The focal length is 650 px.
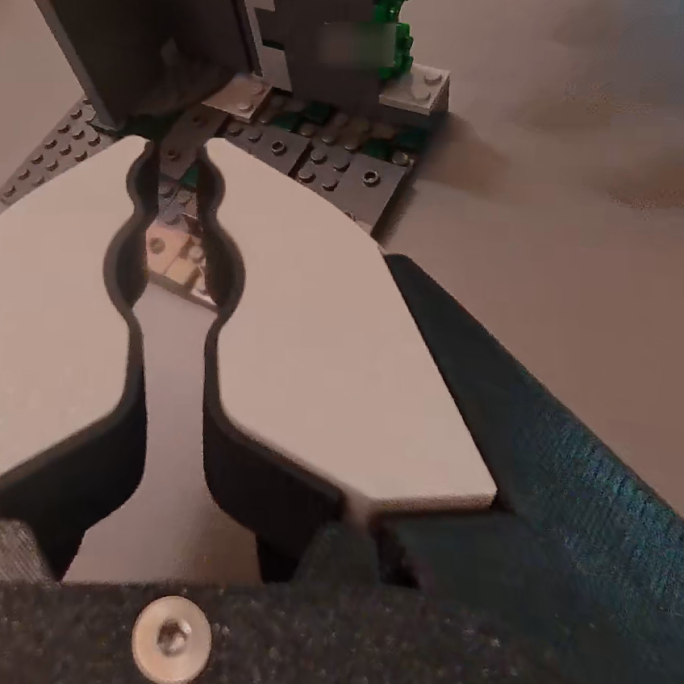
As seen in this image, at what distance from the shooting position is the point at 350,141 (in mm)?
206

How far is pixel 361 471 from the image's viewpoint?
2.87 inches

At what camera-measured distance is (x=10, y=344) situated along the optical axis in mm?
73

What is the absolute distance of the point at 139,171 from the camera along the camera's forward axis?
4.30 inches

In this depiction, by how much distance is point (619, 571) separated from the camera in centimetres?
7.2

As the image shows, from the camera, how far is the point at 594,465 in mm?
80
